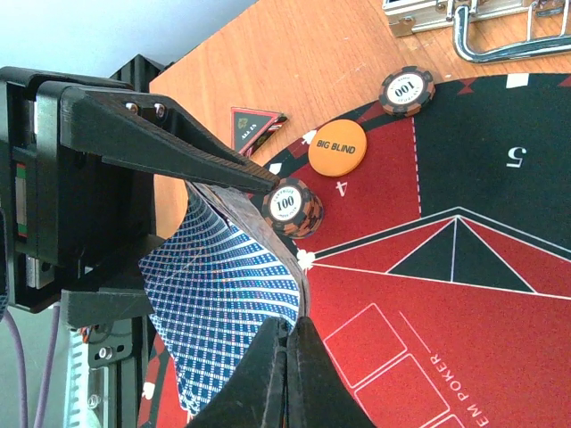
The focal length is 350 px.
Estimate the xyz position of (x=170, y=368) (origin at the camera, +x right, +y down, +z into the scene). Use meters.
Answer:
(-0.101, 0.138, 0.305)

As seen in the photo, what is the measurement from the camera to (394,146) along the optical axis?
25.7 centimetres

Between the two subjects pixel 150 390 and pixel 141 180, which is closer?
pixel 141 180

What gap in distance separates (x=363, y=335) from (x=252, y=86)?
26.0 cm

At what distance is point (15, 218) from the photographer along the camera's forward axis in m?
0.13

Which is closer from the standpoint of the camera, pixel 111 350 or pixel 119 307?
pixel 119 307

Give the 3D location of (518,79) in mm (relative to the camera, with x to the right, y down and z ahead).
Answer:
(152, -87, 225)

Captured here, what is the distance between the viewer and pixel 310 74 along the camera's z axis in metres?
0.32

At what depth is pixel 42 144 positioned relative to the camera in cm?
12.2

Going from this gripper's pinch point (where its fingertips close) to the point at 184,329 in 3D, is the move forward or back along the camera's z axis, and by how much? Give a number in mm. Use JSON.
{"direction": "forward", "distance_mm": 25}

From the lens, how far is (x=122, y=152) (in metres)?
0.12

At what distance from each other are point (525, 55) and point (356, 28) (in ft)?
0.46

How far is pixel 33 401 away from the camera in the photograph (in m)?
0.38

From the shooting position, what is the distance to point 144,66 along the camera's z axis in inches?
19.61

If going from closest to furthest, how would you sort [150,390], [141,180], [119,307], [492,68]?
1. [119,307]
2. [141,180]
3. [492,68]
4. [150,390]

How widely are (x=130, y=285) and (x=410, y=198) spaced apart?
18.2cm

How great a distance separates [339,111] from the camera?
0.29m

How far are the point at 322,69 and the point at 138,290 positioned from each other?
0.836 ft

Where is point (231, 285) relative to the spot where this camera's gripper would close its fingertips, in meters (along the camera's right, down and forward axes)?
(-0.020, -0.007, 0.024)

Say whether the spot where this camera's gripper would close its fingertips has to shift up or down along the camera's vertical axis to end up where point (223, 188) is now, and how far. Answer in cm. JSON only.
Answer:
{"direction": "up", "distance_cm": 4.2}

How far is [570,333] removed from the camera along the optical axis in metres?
0.18

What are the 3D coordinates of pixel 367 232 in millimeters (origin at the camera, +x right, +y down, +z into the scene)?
(58, 14, 249)

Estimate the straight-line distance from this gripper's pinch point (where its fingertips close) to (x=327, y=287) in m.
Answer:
0.16

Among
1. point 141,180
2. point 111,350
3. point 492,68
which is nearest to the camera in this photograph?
point 141,180

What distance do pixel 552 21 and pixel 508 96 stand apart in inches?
2.18

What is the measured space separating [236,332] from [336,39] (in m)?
0.29

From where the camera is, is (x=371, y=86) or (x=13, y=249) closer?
(x=13, y=249)
